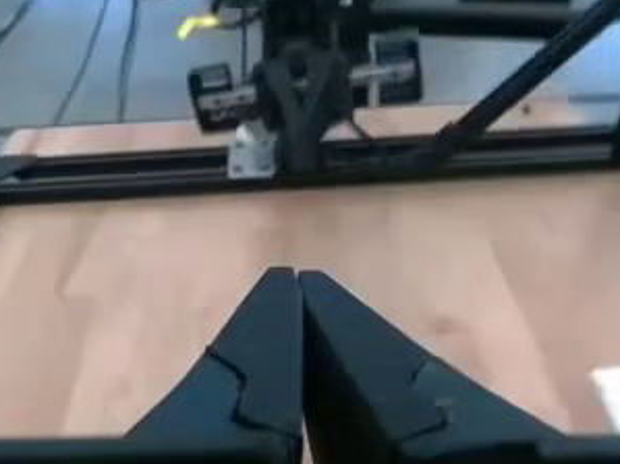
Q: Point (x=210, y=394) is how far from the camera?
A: 66 mm
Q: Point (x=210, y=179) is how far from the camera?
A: 740 mm
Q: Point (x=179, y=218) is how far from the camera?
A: 711 mm
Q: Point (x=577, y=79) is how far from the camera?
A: 922 mm
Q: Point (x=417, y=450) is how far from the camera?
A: 59 mm
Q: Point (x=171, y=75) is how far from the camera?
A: 2772 mm
